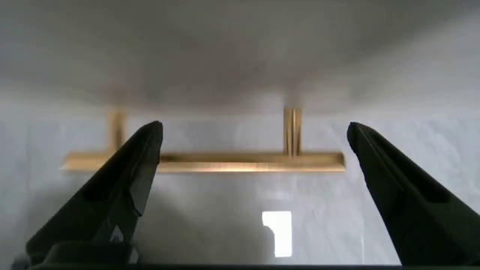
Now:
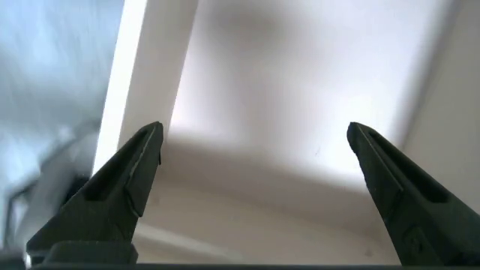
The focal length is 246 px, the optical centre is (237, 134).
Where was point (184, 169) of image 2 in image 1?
out of view
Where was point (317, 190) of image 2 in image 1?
out of view
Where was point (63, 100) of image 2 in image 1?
out of view
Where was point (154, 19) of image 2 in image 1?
out of view
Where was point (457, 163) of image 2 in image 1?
out of view
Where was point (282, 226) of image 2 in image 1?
out of view
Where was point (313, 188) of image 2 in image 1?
out of view
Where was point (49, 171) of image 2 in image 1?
out of view
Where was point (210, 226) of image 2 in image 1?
out of view
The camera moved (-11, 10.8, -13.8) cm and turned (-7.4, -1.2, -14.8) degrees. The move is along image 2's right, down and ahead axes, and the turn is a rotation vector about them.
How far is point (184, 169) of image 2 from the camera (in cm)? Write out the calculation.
Same point in image 1: out of view, so can't triangulate
Estimated depth ≈ 36.0 cm
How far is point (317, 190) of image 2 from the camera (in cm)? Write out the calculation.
Same point in image 1: out of view, so can't triangulate
Estimated depth ≈ 35.3 cm
